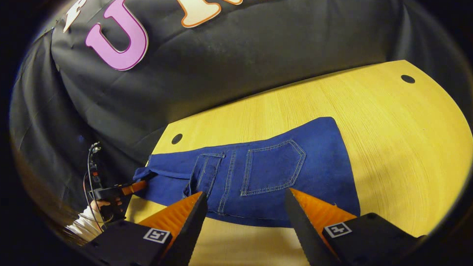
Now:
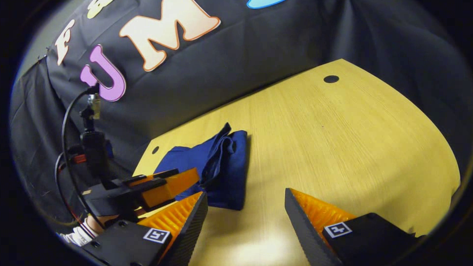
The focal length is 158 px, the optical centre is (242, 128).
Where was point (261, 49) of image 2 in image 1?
[342, 30]
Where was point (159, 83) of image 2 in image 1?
[200, 44]
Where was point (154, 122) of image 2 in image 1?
[178, 101]
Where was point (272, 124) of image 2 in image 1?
[366, 118]
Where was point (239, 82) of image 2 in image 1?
[311, 61]
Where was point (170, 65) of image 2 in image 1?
[223, 23]
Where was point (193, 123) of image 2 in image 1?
[237, 107]
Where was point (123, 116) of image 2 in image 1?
[136, 90]
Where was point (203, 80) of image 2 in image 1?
[267, 50]
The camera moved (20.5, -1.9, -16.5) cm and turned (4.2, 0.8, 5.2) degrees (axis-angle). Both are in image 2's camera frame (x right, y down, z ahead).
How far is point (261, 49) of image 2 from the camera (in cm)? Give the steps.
Same point in image 1: (342, 30)
Lens distortion: too large to triangulate
Depth ≈ 51.5 cm
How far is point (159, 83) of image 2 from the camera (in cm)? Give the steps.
Same point in image 1: (200, 44)
Lens distortion: too large to triangulate
Depth ≈ 59.9 cm
